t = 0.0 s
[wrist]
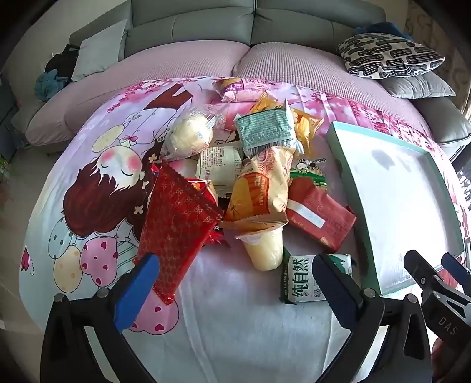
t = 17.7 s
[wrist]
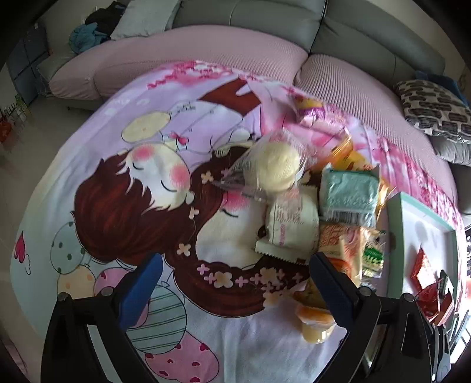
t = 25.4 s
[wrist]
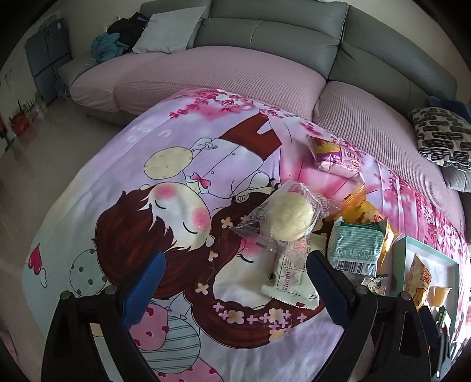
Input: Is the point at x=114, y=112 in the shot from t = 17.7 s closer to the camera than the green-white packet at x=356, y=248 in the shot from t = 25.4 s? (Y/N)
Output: N
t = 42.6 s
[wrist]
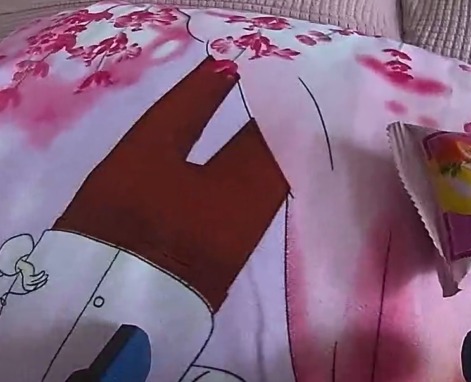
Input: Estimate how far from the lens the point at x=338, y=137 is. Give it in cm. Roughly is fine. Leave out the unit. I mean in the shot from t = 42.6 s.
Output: 16
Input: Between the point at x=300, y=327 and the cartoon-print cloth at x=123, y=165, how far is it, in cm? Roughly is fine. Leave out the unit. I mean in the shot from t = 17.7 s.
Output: 25
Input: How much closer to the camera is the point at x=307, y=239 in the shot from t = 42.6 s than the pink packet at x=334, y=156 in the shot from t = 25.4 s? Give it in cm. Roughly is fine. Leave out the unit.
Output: 9
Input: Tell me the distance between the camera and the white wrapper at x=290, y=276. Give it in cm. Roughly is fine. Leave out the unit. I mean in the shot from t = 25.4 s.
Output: 16
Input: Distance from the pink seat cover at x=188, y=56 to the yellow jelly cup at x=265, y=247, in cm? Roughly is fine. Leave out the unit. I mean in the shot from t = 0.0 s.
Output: 64
